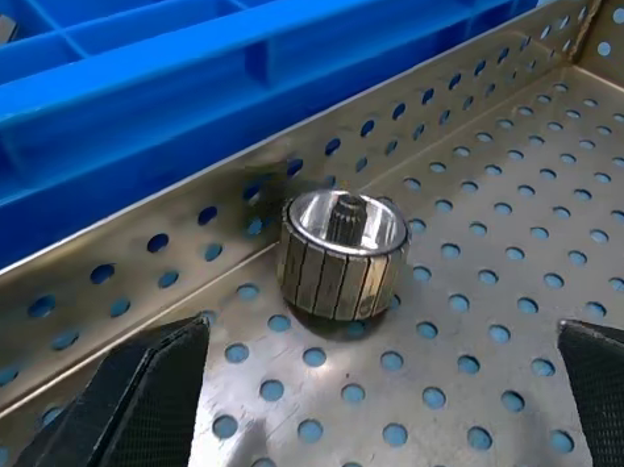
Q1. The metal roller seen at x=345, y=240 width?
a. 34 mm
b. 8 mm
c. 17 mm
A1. a

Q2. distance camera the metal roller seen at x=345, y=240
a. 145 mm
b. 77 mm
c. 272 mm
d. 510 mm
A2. a

